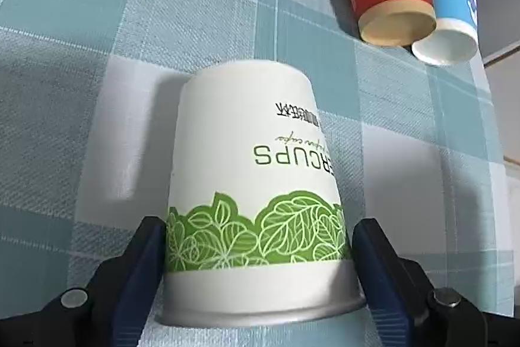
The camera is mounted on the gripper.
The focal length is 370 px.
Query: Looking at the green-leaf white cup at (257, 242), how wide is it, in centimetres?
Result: 5
